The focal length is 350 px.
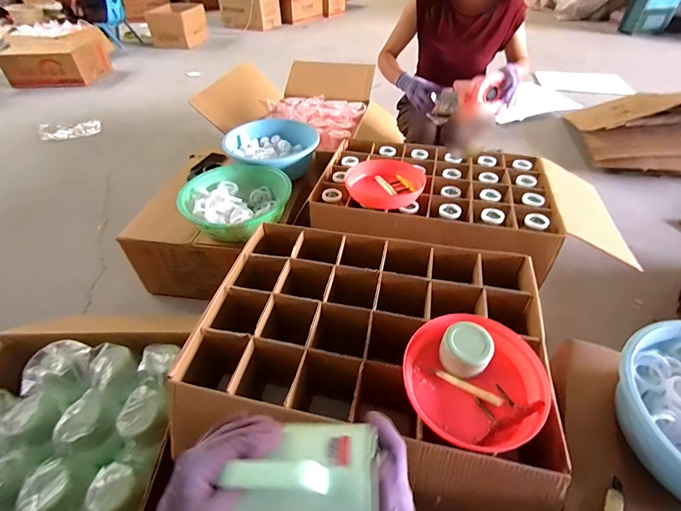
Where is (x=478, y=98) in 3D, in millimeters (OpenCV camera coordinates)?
(467, -530, 1191)

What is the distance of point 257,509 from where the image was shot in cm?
34.7

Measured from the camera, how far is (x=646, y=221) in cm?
160.0

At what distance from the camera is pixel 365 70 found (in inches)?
80.54

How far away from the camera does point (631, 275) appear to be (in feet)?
4.375

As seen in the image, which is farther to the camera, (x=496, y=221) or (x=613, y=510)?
(x=496, y=221)

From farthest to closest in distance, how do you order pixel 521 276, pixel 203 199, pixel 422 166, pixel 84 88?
pixel 84 88, pixel 422 166, pixel 203 199, pixel 521 276

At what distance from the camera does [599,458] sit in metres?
0.680

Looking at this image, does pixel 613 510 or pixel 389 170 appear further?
pixel 389 170

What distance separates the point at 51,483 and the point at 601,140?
263.5cm

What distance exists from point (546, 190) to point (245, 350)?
96.0cm

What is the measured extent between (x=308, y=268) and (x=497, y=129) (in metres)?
2.202

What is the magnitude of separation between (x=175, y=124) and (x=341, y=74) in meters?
1.055

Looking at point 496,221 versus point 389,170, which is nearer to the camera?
point 496,221

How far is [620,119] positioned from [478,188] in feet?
5.362

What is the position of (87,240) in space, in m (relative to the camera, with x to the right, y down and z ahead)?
(-1.376, -0.082, 1.913)

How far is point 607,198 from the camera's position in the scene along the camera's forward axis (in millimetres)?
1785

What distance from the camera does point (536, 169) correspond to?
117.0 centimetres

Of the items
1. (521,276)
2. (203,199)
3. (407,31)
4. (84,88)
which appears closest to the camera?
(521,276)

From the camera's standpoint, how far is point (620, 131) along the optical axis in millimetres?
1987

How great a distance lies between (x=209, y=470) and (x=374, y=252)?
0.654 metres

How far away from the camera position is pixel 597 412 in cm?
73.8

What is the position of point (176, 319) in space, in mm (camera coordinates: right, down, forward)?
(-544, 211, 1168)
